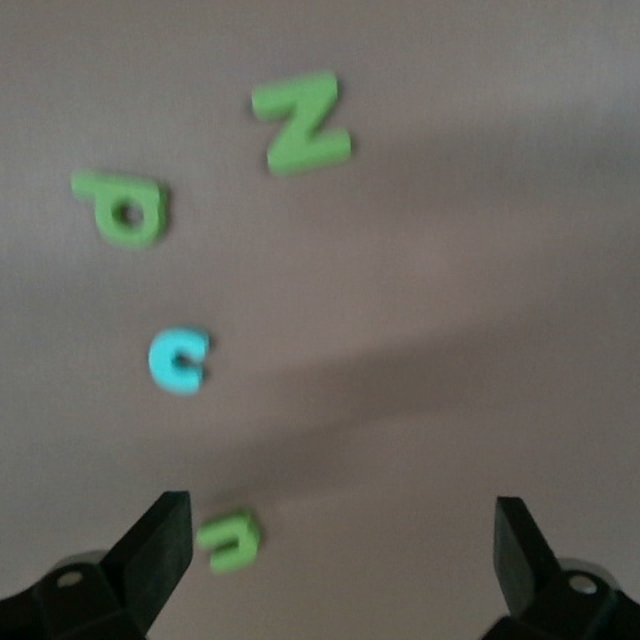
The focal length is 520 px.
To have a horizontal scan of the image reach the green Z-shaped letter at <306, 99> only after the small green letter at <115, 194>, should it begin at the right or left edge? Answer: left
If the robot turned its wrist camera as little as possible so that the small green letter at <115, 194> ended up dead centre, would it turn left or right? Answer: left
